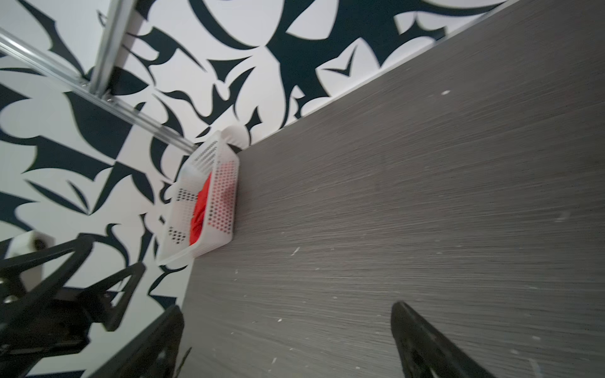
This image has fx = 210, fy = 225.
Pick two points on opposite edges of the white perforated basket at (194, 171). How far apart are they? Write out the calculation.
Real size ≈ 31.6 cm
Opposite edges: (192, 256), (221, 138)
Apparent size = √((221 - 192)² + (256 - 138)²) = 122 px
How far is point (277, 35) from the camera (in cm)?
44.0
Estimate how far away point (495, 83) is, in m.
0.291
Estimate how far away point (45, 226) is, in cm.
51.0
